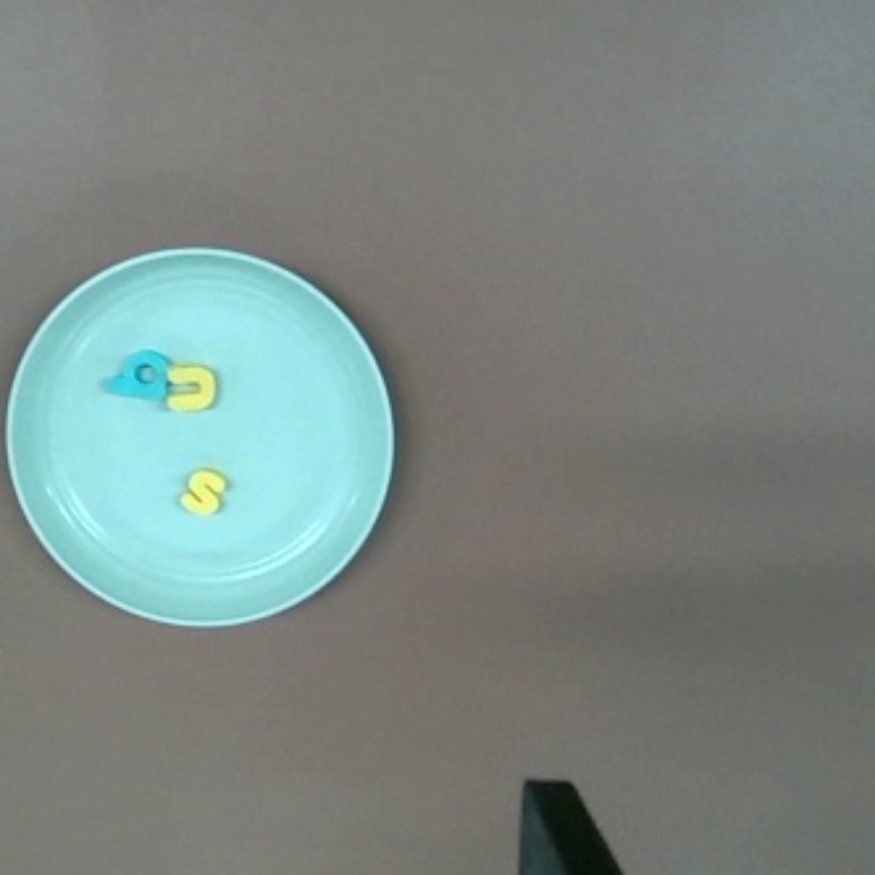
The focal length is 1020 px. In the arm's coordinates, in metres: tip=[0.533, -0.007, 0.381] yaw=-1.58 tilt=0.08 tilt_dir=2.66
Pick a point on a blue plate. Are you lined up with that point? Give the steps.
Blue plate: pixel (295, 429)
Where the gripper would land: (296, 411)
Offset right in the picture: about -0.001 m
Offset up in the picture: about -0.009 m
Picture right, in the arm's axes = (cos(yaw), sin(yaw)) = (cos(-1.58), sin(-1.58)) = (-0.009, -1.000)
Picture up, in the arm's axes = (-sin(yaw), cos(yaw)) = (1.000, -0.009)
Move = offset right * picture right + offset up * picture up = -0.001 * (-0.009, -1.000) + (-0.009) * (1.000, -0.009) = (-0.009, 0.001) m
New position = tip + move = (0.533, -0.007) + (-0.009, 0.001) = (0.524, -0.006) m
Distance to move = sqrt((-0.009)^2 + 0.001^2) = 0.009 m
Lined up (within 0.02 m)? 0.009 < 0.02, so yes
